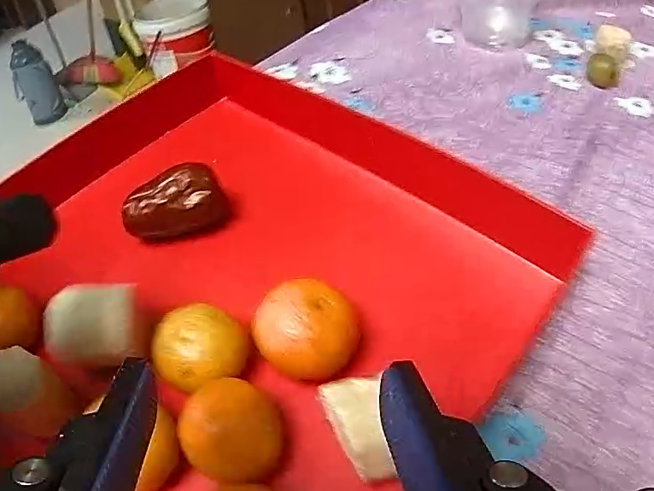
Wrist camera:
Lengthwise, the dark red date comes in at around 2 inches.
Comparing how far the red tray and the small green fruit are from the camera, the nearer is the red tray.
The depth at the purple flowered cloth is 10 inches.
